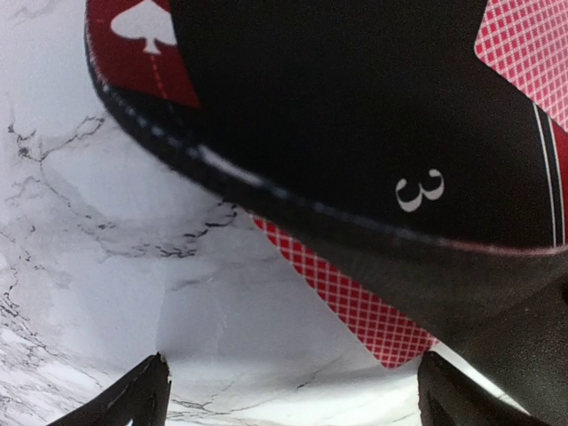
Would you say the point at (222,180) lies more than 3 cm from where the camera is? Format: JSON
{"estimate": true}
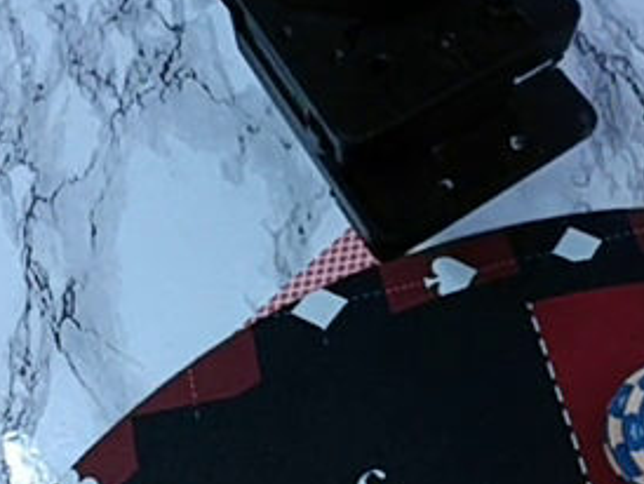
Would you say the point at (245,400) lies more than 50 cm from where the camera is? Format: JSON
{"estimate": false}
